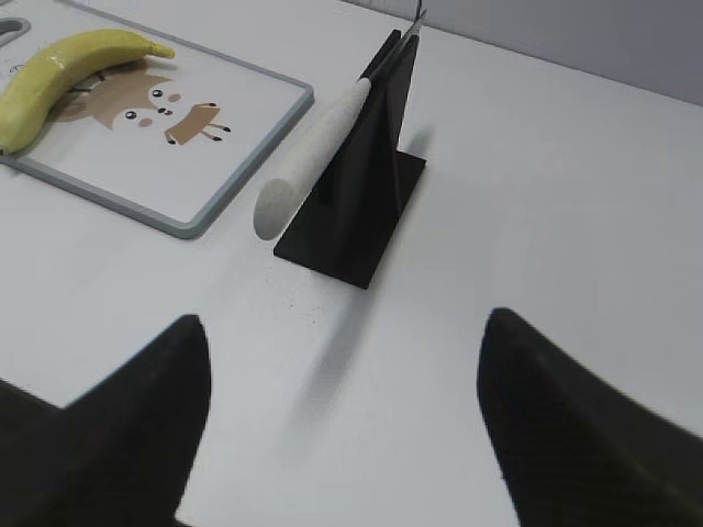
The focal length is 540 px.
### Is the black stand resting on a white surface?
Yes, it is

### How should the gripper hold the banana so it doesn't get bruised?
Gently, around its middle

### how far away is the black stand near (357, 198) from the camera in this shot
(in millimetres)
396

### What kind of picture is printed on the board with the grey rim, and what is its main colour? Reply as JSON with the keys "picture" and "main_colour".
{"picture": "cartoon animal", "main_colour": "brown"}

### At what distance from the camera does the surface at (79, 136) appear (millimetres)?
465

